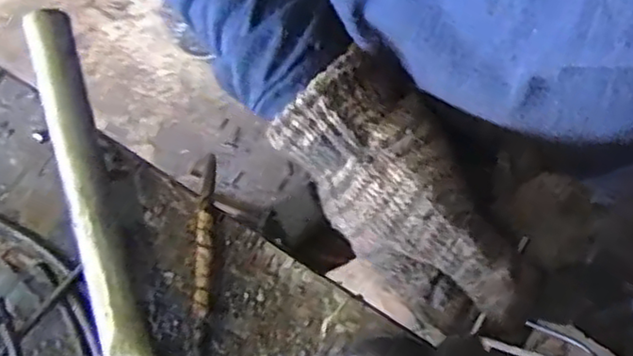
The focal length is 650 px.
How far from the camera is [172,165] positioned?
4.306ft

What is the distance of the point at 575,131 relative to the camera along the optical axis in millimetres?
291

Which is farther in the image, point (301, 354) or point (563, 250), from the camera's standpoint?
point (301, 354)

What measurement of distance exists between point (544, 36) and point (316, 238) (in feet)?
3.073

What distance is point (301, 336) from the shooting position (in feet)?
1.217

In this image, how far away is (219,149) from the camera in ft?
4.385

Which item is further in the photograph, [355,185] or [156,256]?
[156,256]

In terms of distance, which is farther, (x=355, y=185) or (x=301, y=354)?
(x=301, y=354)

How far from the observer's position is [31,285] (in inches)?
15.27

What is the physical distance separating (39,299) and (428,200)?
23.0cm

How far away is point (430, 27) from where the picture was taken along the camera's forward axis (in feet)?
0.938

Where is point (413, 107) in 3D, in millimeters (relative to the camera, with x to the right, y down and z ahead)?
(49, -35, 321)

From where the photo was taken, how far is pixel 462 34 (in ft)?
0.916

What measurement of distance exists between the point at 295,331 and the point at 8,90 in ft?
0.716

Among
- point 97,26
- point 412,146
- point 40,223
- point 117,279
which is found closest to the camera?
point 412,146

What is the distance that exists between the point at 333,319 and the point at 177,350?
8.7 cm

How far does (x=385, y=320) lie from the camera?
0.364 m

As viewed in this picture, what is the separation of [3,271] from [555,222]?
301 mm

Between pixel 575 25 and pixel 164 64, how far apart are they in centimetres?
120.3

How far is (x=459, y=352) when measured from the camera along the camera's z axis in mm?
304

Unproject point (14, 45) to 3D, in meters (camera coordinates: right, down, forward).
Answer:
(-0.615, -0.275, 1.478)

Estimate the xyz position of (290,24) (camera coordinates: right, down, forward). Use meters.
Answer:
(-0.011, -0.071, 0.310)

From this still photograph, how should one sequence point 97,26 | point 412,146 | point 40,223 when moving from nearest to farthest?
1. point 412,146
2. point 40,223
3. point 97,26
